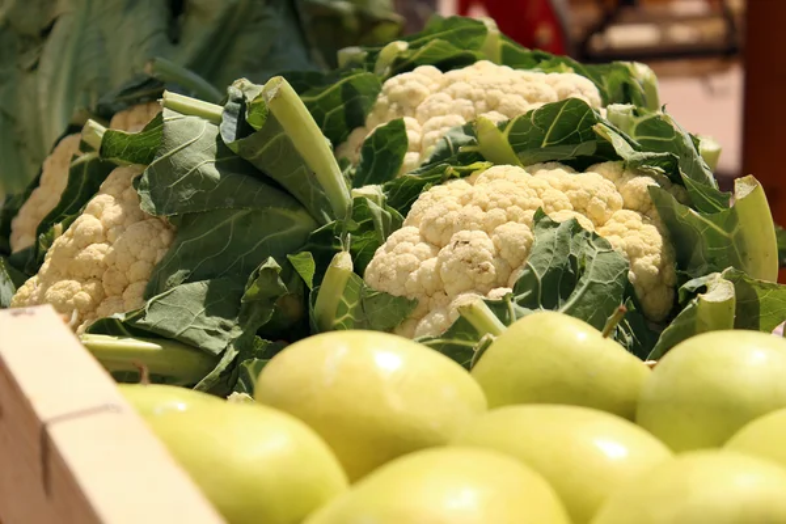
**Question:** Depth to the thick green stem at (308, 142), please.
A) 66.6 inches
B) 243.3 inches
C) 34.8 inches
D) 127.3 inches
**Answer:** C)

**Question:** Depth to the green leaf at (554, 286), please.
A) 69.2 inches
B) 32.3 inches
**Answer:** B)

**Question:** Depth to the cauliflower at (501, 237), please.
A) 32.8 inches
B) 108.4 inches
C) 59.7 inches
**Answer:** A)

